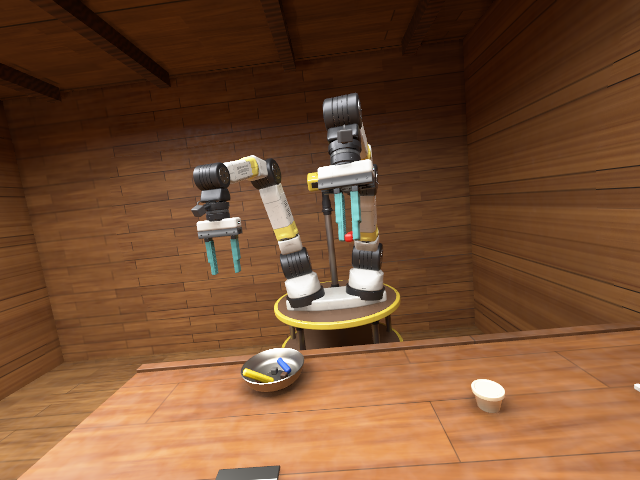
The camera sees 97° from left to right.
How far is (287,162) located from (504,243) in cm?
191.2

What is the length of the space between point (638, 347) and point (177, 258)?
303.0 centimetres

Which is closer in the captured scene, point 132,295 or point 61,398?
point 61,398

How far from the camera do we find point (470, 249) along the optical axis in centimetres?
268.6

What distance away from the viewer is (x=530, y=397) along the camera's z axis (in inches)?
25.61

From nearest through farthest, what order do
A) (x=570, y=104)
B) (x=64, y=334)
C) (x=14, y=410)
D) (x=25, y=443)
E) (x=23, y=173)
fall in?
(x=570, y=104) → (x=25, y=443) → (x=14, y=410) → (x=23, y=173) → (x=64, y=334)

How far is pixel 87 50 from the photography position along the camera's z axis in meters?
2.043

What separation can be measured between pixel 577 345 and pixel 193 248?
278.0 cm

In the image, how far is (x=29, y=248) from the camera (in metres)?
2.750

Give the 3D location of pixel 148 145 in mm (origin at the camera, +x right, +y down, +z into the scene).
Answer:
(-1596, -880, 2658)

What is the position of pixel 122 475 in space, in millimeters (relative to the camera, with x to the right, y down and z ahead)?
(-391, 466, 565)

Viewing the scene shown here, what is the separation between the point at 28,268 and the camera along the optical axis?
2.722 meters

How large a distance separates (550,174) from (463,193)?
3.195ft

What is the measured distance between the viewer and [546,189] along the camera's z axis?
169.1 centimetres

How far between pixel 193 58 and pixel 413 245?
2.461 meters

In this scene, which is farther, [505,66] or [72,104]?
[72,104]

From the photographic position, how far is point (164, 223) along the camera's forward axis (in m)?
2.749

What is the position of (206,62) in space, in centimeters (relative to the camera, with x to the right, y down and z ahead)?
(-94.5, -147.8, 237.8)

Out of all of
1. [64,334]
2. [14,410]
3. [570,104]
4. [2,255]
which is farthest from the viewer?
[64,334]

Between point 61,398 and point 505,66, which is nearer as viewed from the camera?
point 505,66

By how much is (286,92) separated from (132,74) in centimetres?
130.9

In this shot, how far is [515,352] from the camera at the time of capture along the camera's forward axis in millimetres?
829

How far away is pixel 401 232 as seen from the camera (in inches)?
105.77
